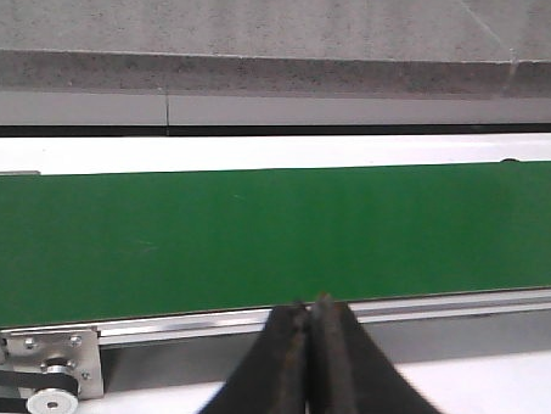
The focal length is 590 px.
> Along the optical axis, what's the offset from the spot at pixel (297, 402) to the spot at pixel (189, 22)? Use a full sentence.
The depth of the spot at pixel (189, 22) exceeds that of the spot at pixel (297, 402) by 0.576 m.
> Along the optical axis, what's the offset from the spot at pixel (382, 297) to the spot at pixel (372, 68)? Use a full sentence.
The depth of the spot at pixel (372, 68) exceeds that of the spot at pixel (382, 297) by 0.232 m.
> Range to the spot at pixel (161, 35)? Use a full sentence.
The estimated depth of the spot at pixel (161, 35) from the camera is 0.627 m.
